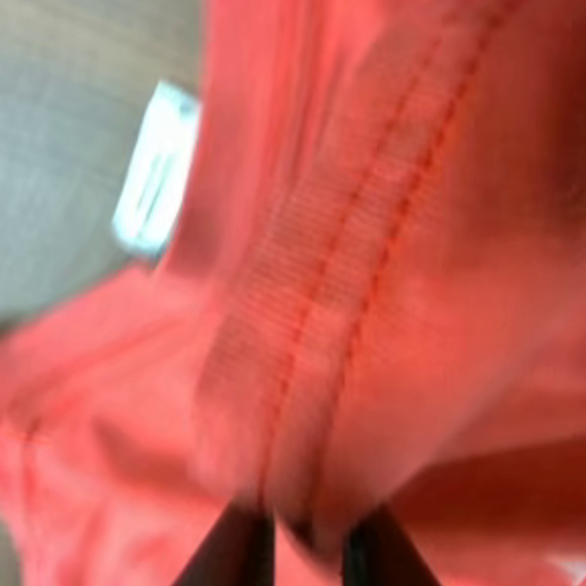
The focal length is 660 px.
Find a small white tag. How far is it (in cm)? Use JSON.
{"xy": [153, 195], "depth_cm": 14.5}
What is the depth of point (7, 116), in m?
0.14
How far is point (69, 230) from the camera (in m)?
0.15
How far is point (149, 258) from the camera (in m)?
0.15
